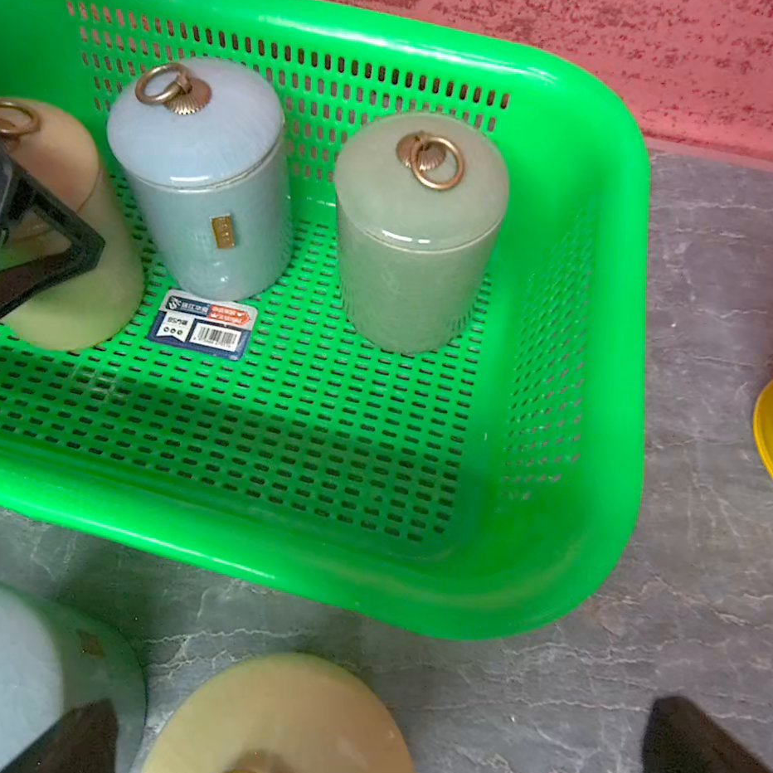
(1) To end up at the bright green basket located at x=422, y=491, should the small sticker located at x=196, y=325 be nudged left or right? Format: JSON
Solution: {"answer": "right"}
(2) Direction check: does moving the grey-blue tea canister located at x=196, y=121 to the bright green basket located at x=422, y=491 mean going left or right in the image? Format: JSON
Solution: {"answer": "right"}
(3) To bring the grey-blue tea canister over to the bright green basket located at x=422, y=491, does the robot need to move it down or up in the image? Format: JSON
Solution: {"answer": "down"}
